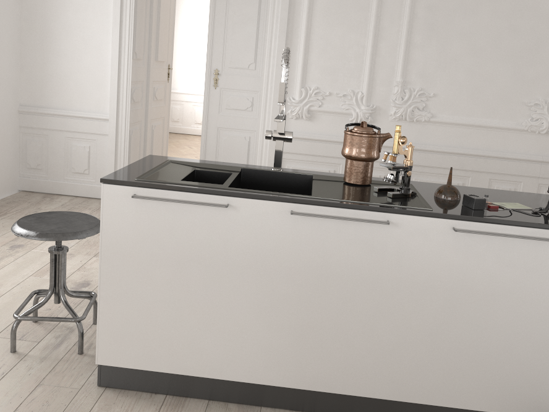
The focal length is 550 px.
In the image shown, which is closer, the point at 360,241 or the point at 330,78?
the point at 360,241

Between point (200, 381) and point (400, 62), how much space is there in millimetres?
3409

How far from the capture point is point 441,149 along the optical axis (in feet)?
15.9

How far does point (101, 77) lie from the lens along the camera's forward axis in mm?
4969

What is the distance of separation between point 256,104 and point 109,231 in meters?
3.52

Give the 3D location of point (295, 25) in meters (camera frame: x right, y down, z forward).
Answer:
(0.18, -1.59, 4.72)

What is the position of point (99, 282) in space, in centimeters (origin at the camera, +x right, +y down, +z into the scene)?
(-70, 30, 223)

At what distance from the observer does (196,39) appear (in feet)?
32.5

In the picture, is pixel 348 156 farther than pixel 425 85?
No

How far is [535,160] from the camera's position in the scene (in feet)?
15.7

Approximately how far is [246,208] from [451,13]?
3409mm

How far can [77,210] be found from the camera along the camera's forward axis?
4818 mm

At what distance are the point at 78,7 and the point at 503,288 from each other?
4.34 m

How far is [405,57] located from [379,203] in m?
2.99

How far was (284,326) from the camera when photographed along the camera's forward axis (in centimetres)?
221

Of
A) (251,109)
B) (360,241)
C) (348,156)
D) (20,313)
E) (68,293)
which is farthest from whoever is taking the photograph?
(251,109)

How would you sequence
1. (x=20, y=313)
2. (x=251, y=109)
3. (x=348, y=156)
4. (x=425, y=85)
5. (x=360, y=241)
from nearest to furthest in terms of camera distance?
(x=360, y=241)
(x=348, y=156)
(x=20, y=313)
(x=425, y=85)
(x=251, y=109)

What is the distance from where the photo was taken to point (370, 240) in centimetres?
210

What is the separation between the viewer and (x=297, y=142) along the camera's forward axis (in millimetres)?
4942

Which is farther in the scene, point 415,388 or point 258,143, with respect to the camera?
point 258,143

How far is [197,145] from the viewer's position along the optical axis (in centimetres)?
912

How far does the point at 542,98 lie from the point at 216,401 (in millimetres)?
3911

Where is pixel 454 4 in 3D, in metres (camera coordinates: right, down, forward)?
(1.55, -1.73, 4.57)
